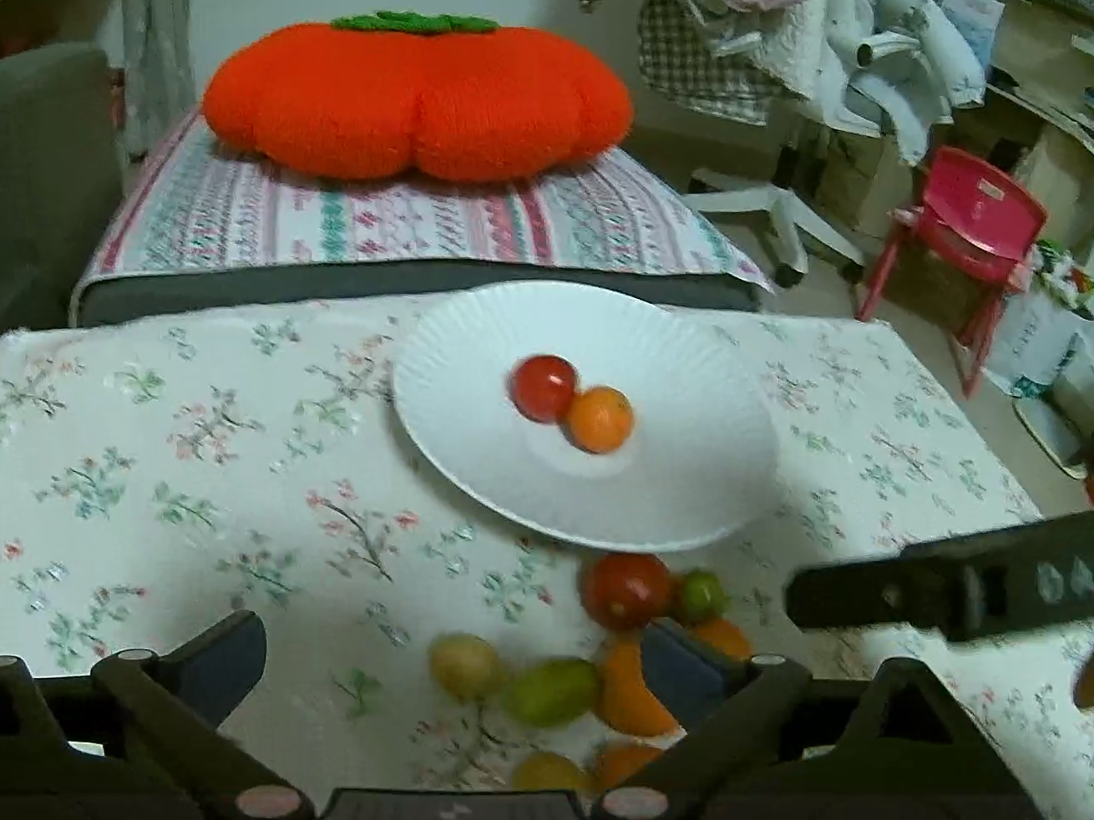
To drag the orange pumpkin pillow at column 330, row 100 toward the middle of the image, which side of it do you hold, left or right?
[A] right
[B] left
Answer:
[A] right
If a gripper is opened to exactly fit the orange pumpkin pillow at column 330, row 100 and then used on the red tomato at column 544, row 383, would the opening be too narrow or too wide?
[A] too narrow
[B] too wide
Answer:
[B] too wide
